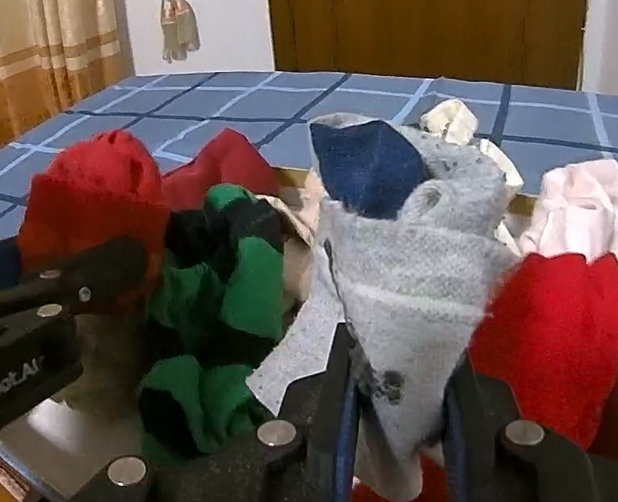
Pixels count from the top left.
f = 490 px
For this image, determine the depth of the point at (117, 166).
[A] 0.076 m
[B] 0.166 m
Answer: B
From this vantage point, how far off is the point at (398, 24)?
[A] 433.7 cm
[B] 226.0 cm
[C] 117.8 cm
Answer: C
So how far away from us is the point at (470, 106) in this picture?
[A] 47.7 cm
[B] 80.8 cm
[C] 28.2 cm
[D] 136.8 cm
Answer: A
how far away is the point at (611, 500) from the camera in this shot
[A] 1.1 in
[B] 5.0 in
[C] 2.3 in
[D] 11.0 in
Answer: C
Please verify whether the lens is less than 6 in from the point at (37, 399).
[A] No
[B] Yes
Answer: B
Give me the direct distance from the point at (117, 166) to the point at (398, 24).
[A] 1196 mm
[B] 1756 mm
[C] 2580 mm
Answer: A
